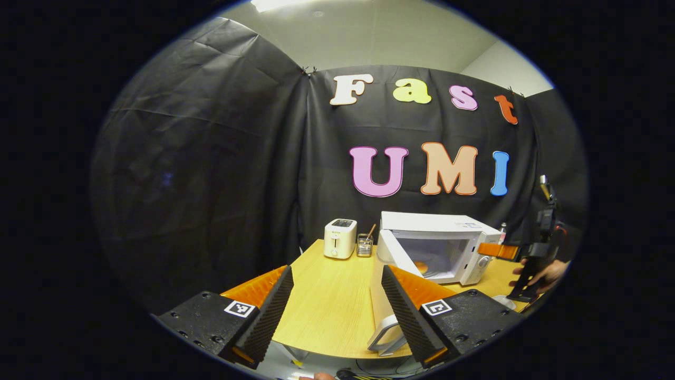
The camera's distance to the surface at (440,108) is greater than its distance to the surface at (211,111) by 312 mm.
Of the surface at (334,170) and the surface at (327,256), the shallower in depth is the surface at (327,256).
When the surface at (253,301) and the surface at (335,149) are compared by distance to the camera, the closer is the surface at (253,301).
